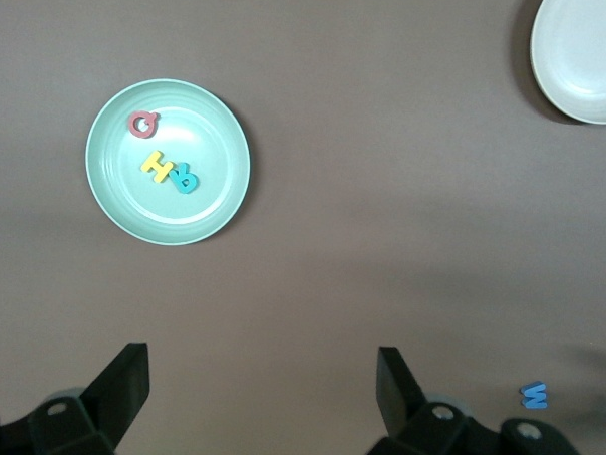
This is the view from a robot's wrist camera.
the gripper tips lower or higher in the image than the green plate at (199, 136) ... lower
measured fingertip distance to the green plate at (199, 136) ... 37.0cm
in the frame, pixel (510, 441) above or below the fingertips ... below
